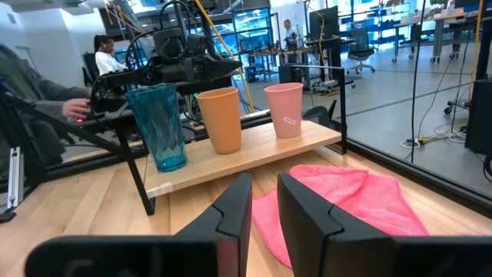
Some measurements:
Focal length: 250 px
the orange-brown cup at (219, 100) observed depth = 0.469 m
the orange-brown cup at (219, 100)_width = 0.069 m
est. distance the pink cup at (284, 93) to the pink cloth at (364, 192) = 0.241 m
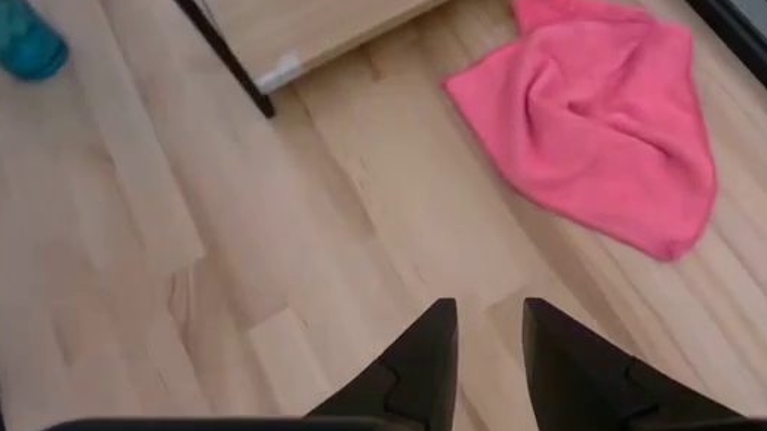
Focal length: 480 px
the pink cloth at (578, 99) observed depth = 0.432 m
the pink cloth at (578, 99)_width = 0.229 m
